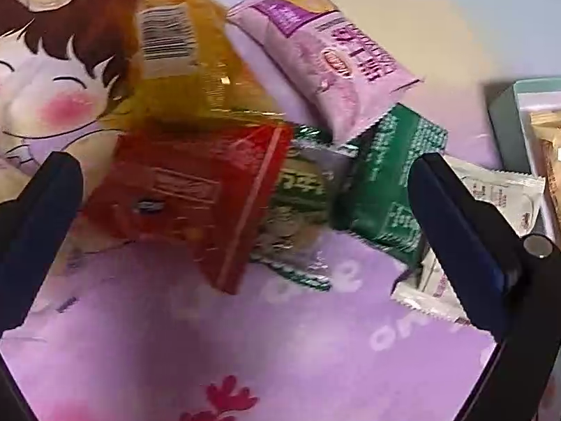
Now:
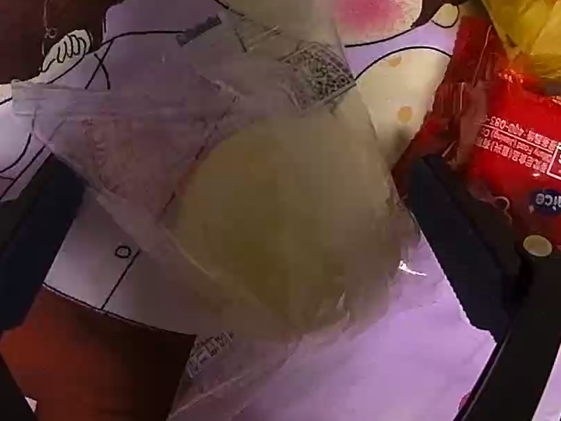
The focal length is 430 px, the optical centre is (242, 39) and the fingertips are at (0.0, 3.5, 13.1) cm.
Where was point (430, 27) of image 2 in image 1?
[112, 116]
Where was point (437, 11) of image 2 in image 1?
[118, 105]
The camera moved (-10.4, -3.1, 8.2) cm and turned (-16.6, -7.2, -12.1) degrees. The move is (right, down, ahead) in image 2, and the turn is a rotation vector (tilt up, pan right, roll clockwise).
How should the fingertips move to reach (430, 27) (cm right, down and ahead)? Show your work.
Same point in image 1: (112, 116)
Lens distortion: too large to triangulate
Depth ≈ 13.6 cm
Right of the camera ≈ 6.4 cm
Down from the camera ≈ -0.4 cm
From the fingertips = (right, down, depth) − fingertips = (6.4, -0.4, 13.6) − (0.0, 3.5, 13.1) = (6.4, -3.9, 0.5) cm
Between the fingers? no
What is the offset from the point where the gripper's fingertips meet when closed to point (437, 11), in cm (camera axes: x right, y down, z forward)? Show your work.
Same point in image 1: (118, 105)
Lens distortion: too large to triangulate
Depth ≈ 13.9 cm
Right of the camera ≈ 6.8 cm
Down from the camera ≈ -1.0 cm
From the fingertips = (right, down, depth) − fingertips = (6.8, -1.0, 13.9) − (0.0, 3.5, 13.1) = (6.8, -4.5, 0.8) cm
Between the fingers? no
